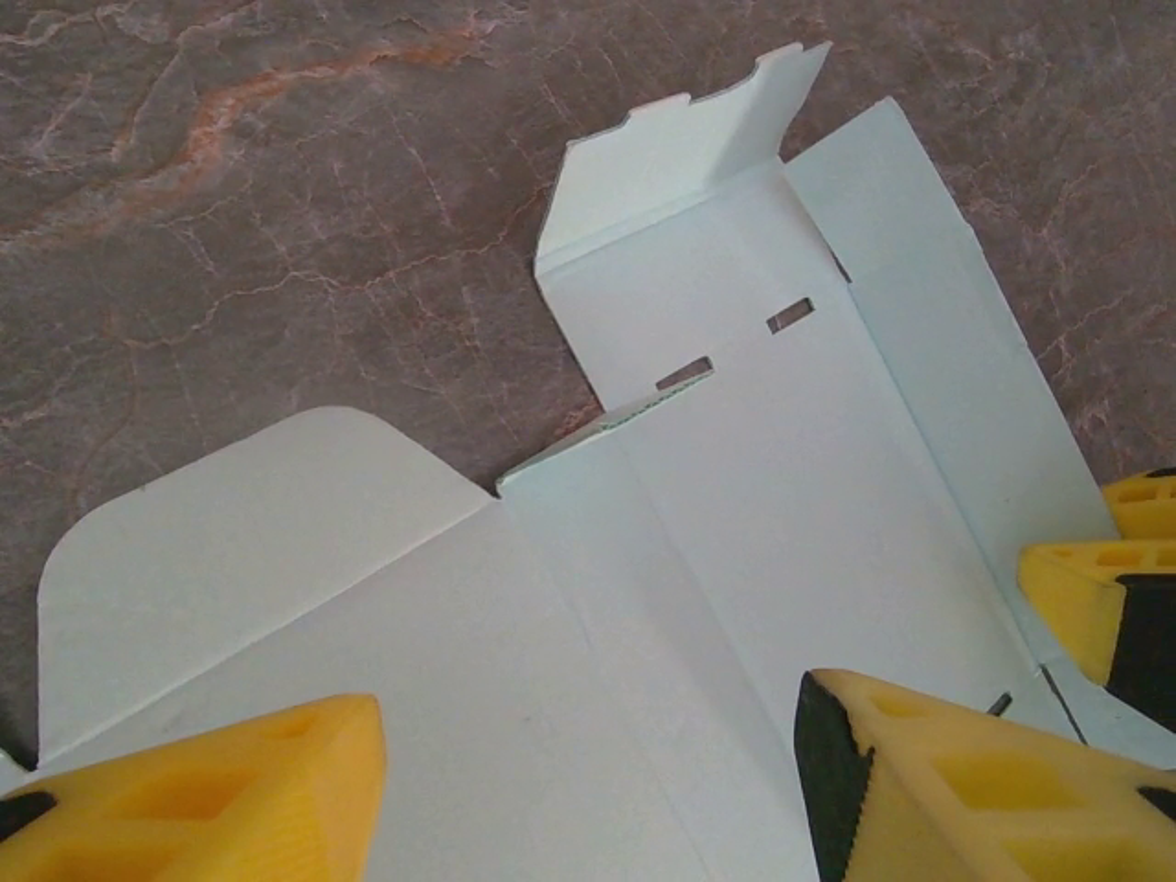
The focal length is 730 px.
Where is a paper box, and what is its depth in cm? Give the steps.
Pixel: (585, 644)
Endpoints: (40, 699), (1045, 386)
Span in pixels = sqrt((1045 - 40)^2 + (699 - 386)^2) = 1053 px
True span: about 26.6 cm
Distance = focal length * true span / span in pixels = 730 * 26.6 / 1053 = 18.4 cm
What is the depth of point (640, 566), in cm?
19.0
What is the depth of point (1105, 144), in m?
0.312
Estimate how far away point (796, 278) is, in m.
0.227
